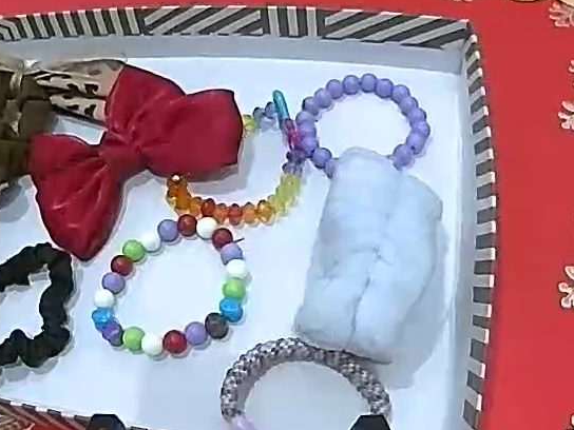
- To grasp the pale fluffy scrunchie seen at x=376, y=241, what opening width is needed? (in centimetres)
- 4.6 cm.
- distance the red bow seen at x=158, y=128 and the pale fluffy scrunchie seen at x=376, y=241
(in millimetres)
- 130 mm.
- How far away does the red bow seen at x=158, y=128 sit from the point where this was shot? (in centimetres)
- 30.9 cm.
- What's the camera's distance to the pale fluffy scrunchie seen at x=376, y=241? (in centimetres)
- 23.3 cm.
